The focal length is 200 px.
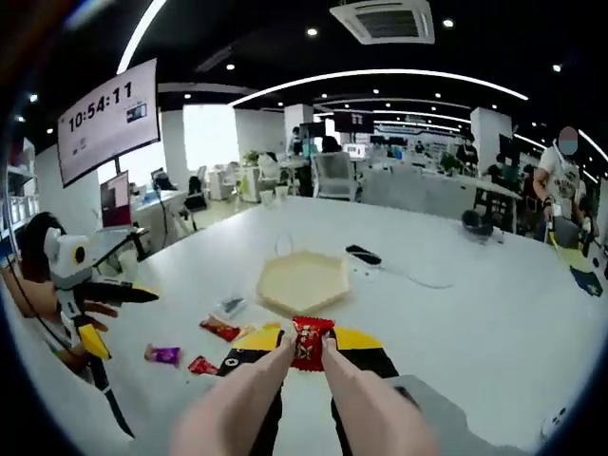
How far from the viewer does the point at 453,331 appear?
0.281 metres

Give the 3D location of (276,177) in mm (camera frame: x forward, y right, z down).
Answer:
(3528, -566, -1070)

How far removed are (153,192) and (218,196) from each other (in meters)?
2.583

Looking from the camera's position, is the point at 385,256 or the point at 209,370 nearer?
the point at 209,370

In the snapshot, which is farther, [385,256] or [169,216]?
[169,216]

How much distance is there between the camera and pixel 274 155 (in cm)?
347.7

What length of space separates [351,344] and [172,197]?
7.886 ft

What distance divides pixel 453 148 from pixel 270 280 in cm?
646.1

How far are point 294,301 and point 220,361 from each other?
0.646ft

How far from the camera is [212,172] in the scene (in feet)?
14.112

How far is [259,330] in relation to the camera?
0.316 m

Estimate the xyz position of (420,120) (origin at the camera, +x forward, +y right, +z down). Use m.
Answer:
(4.845, 3.542, -3.653)

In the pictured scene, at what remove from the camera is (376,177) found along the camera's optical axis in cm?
102.2

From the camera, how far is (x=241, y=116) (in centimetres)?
498.4

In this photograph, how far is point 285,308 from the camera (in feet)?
1.222

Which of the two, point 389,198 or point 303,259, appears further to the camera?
point 389,198

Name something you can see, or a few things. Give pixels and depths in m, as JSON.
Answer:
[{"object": "cream hexagonal container", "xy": [302, 282], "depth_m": 0.463}, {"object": "red wrapped candy", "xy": [307, 342], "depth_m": 0.112}]

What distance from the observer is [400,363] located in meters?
0.252
